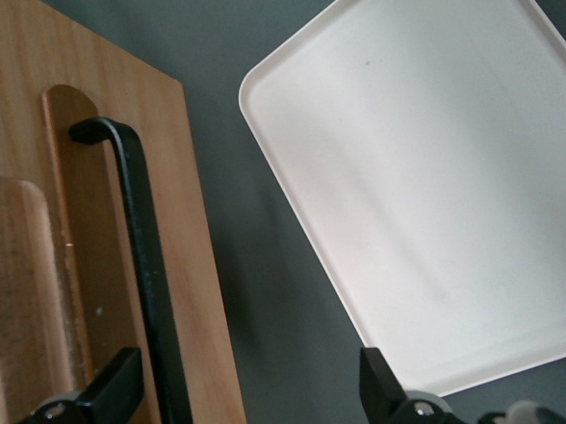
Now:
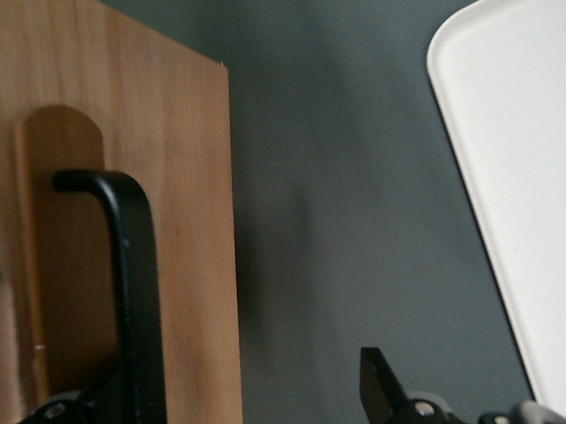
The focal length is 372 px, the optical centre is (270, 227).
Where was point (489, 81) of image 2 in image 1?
[279, 114]
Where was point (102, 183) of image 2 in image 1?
moved
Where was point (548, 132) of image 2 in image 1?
[321, 141]
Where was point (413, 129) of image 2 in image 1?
[240, 155]
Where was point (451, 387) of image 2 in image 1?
[307, 349]
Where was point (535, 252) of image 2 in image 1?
[334, 227]
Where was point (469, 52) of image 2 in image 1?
[263, 97]
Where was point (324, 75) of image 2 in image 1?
hidden
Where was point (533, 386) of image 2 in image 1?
[358, 330]
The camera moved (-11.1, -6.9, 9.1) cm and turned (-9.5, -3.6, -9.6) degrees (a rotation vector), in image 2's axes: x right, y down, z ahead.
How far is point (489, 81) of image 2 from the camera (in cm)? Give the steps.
In image 1: (279, 114)
Lens distortion: small
With the camera's turn undone = (279, 114) rotated by (9.5, 3.6, 9.6) degrees = (329, 47)
Disparity in x = 329 - 489 = -160 px
Pixels from centre = 329 - 270 = 59 px
Depth = (focal length * move right - pixels from centre * move ahead) / disparity = (372 * (-11.1) - 59 * 9.1) / (-160) = (-4129.2 - 536.9) / (-160) = -4666.1 / (-160) = 29.2 cm
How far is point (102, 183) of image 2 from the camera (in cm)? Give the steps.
In image 1: it moved, so can't triangulate
Depth ~ 11.8 cm
